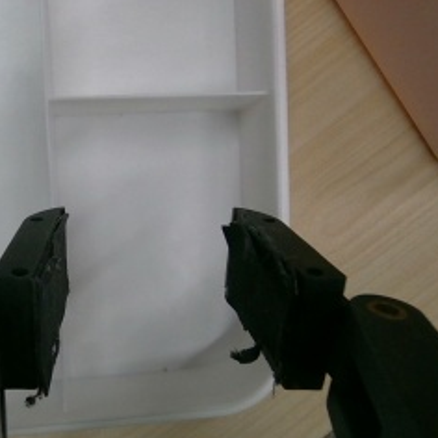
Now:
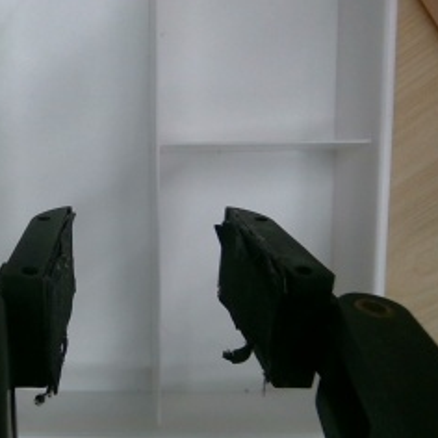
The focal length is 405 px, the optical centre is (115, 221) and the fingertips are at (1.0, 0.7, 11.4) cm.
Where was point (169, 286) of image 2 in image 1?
[75, 259]
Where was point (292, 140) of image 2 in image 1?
[192, 93]
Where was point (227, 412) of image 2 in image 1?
[142, 393]
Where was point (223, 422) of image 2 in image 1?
[136, 402]
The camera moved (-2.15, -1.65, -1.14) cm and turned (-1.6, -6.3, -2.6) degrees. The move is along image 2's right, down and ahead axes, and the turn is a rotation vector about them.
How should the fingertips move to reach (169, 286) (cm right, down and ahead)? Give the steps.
In image 1: (75, 259)
Lens distortion: small
Corrected for the turn = (75, 259) rotated by (1.6, 6.3, 2.6) degrees = (118, 247)
Parallax in x = 118 - 169 = -51 px
Pixels from centre = 118 - 115 = 3 px
Depth = (focal length * move right - pixels from centre * move ahead) / parallax = (405 * (-2.15) - 3 * (-1.14)) / (-51) = (-870.75 - (-3.42)) / (-51) = -867.33 / (-51) = 17.0 cm
Right of the camera = (x - centre x) * depth / focal length = (169 - 115) * 17.0 / 405 = 2.3 cm
Down from the camera = (y - centre y) * depth / focal length = (286 - 221) * 17.0 / 405 = 2.7 cm
From the fingertips = (right, down, depth) - fingertips = (2.3, 2.7, 17.0) - (1.0, 0.7, 11.4) = (1.3, 2.0, 5.6) cm
Would closing now pinch that exact spot? no
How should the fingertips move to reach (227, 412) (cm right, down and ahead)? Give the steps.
In image 1: (142, 393)
Lens distortion: small
Corrected for the turn = (142, 393) rotated by (1.6, 6.3, 2.6) degrees = (179, 384)
Parallax in x = 179 - 227 = -48 px
Pixels from centre = 179 - 115 = 64 px
Depth = (focal length * move right - pixels from centre * move ahead) / parallax = (405 * (-2.15) - 64 * (-1.14)) / (-48) = (-870.75 - (-72.96)) / (-48) = -797.79 / (-48) = 16.6 cm
Right of the camera = (x - centre x) * depth / focal length = (227 - 115) * 16.6 / 405 = 4.6 cm
Down from the camera = (y - centre y) * depth / focal length = (412 - 221) * 16.6 / 405 = 7.8 cm
From the fingertips = (right, down, depth) - fingertips = (4.6, 7.8, 16.6) - (1.0, 0.7, 11.4) = (3.6, 7.1, 5.2) cm
Would closing now pinch that exact spot? no
